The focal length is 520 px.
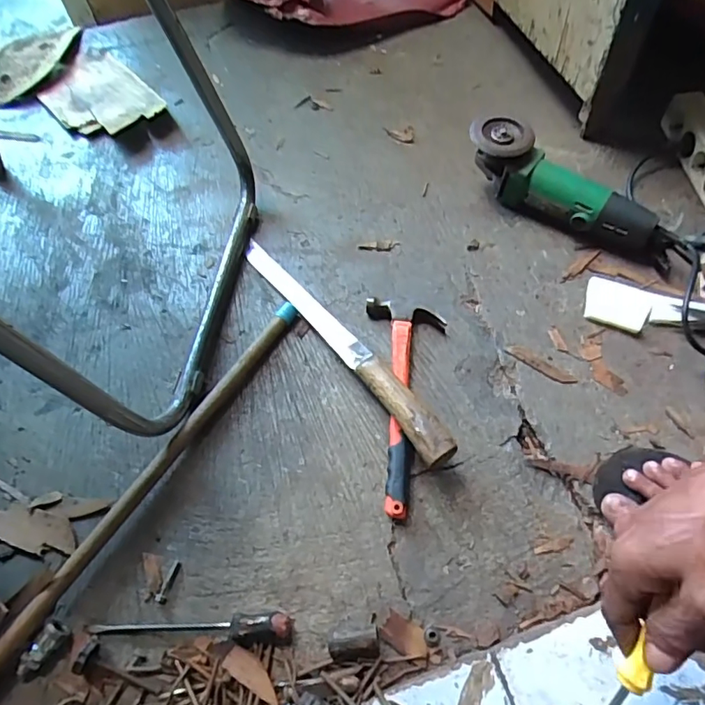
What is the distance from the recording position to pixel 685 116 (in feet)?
2.561

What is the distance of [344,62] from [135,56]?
373 millimetres

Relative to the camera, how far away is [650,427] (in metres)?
0.575

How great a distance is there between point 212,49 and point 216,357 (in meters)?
0.623

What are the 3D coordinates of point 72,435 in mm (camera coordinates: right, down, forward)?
(-317, 94, 586)

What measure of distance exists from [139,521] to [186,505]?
5.2 centimetres

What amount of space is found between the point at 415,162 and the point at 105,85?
0.546 meters

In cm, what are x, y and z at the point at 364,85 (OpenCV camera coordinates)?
(2.1, -45.0, 87.3)

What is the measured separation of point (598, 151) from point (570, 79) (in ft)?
0.382

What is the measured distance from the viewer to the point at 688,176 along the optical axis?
0.761m

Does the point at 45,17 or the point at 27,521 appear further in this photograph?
the point at 45,17

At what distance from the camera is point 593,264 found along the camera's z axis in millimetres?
687

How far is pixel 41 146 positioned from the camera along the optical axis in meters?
0.820

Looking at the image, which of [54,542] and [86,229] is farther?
[86,229]

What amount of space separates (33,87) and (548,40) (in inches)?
33.54

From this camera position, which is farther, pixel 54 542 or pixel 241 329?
pixel 241 329

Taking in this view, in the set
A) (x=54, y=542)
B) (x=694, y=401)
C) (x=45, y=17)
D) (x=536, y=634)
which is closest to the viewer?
(x=536, y=634)

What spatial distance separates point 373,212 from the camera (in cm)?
73.2

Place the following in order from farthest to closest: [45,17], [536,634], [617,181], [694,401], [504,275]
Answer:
[45,17] > [617,181] > [504,275] > [694,401] > [536,634]

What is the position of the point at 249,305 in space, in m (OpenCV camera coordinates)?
(-0.133, -0.061, 0.670)

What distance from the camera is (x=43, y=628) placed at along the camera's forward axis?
487 mm

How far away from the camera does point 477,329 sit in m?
0.643

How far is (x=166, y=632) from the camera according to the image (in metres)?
0.492
